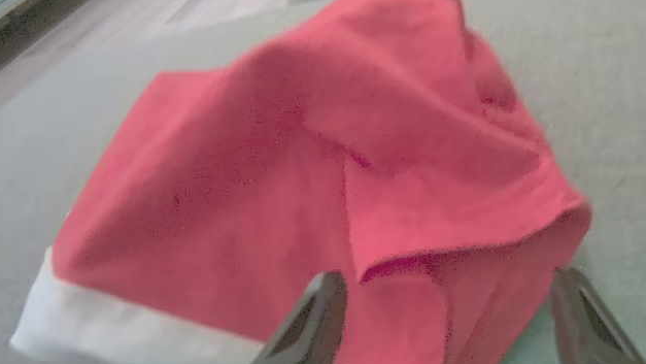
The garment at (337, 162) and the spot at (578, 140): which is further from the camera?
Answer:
spot at (578, 140)
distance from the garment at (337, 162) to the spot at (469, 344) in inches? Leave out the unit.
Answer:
2.7
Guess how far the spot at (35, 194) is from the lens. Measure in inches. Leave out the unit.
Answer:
14.4
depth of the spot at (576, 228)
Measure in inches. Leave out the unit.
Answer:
5.4
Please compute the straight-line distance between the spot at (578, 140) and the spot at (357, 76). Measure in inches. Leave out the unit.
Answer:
4.1
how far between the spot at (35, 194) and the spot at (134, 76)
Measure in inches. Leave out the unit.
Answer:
5.4
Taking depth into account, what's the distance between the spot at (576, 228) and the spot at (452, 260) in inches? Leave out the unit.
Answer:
1.6
